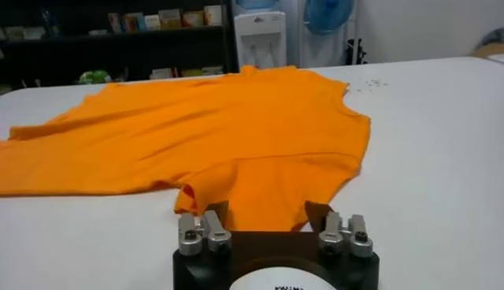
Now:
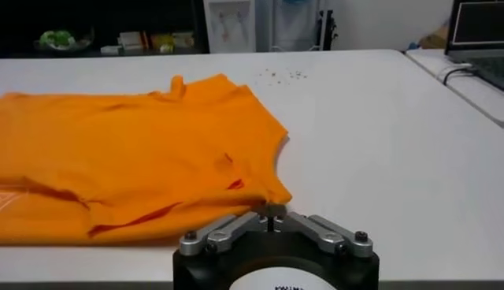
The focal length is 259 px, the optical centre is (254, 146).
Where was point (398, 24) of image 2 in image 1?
[427, 49]
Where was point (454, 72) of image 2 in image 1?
out of view
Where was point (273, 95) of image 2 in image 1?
[361, 102]
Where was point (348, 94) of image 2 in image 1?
[450, 96]
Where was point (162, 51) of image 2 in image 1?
hidden
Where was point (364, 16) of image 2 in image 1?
[392, 43]
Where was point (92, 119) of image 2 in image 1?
[161, 132]
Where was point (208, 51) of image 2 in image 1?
hidden
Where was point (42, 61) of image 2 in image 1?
[93, 87]
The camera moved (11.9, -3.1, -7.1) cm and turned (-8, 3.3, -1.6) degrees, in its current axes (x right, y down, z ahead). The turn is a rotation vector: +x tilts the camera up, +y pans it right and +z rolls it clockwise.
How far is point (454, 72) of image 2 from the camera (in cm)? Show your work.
In image 1: out of view, so can't triangulate
Depth: about 54.1 cm
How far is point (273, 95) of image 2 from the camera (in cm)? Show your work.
In image 1: (361, 102)
Lens distortion: small
Without the rotation = (361, 102) rotated by (8, -3.3, 1.6) degrees = (349, 68)
Disparity in x = 349 - 273 = 76 px
Pixels from centre = 349 - 254 = 95 px
Depth = (focal length * move right - pixels from centre * move ahead) / disparity = (259 * 11.9 - 95 * (-7.1)) / 76 = (3082.1 - (-674.5)) / 76 = 3756.6 / 76 = 49.4 cm
